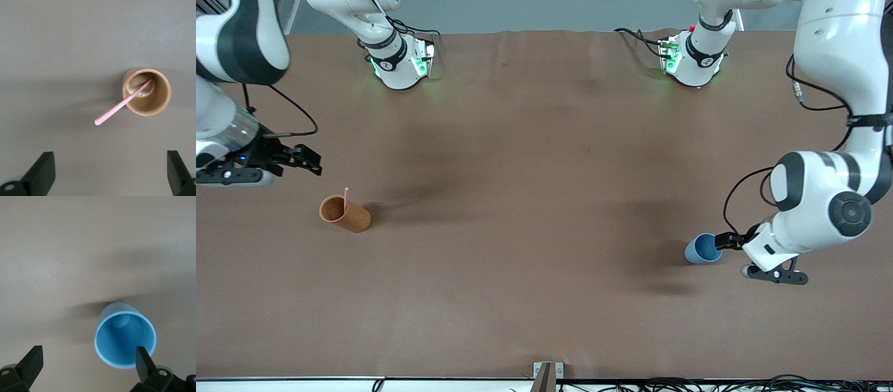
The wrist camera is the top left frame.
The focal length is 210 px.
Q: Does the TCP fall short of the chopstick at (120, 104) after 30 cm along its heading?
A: No.
